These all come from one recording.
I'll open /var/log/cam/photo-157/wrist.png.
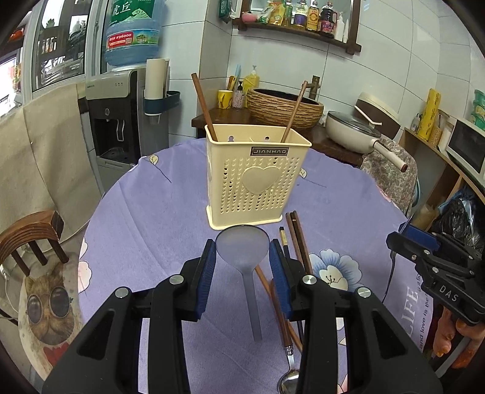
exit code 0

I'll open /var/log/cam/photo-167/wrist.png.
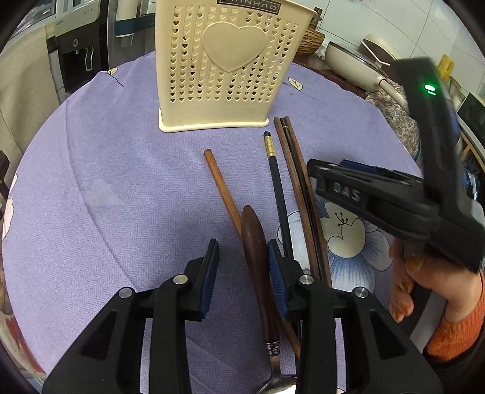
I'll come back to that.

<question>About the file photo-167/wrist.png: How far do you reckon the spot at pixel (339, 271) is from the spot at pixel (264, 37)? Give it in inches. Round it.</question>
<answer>8 in</answer>
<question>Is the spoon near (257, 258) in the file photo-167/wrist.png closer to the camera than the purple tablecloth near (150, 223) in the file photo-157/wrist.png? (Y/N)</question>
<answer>Y</answer>
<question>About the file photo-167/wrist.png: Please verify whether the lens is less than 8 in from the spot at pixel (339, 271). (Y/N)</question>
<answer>Y</answer>
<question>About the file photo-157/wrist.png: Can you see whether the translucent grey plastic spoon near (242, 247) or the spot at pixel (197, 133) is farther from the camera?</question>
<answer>the spot at pixel (197, 133)</answer>
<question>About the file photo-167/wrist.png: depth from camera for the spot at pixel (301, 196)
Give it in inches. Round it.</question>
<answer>7 in</answer>
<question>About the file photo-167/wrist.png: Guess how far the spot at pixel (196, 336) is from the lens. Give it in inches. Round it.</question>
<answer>4 in</answer>
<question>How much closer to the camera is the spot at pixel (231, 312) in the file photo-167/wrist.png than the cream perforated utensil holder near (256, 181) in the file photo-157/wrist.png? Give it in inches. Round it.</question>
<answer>6 in</answer>
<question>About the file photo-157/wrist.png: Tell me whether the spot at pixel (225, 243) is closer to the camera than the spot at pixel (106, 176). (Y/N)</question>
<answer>Y</answer>
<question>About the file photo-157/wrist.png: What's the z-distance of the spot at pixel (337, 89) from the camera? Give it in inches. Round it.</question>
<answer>36 in</answer>
